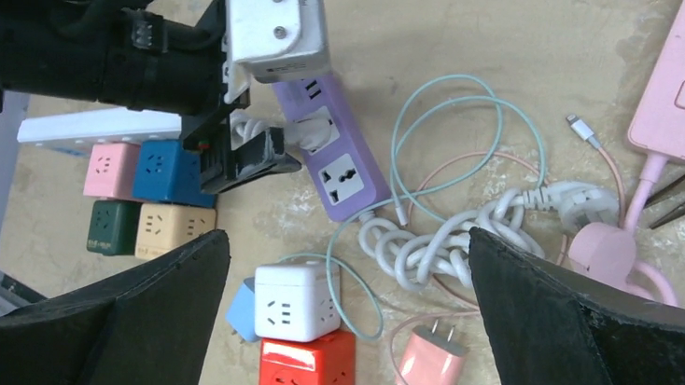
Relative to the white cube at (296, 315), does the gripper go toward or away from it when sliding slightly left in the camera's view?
Toward

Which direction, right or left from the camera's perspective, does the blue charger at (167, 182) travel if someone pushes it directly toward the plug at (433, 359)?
Right

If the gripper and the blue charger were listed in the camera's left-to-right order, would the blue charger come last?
No

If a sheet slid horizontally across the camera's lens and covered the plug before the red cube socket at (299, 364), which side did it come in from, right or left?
Right

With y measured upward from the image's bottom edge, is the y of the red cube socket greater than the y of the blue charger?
No

